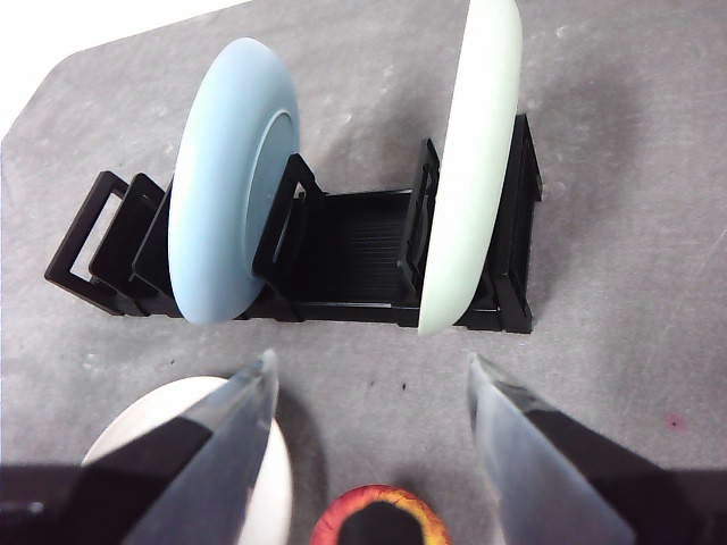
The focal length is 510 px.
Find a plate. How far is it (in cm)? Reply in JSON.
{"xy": [241, 136], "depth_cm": 28.4}
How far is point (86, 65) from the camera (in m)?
0.84
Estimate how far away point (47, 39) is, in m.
0.87
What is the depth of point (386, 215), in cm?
42.5
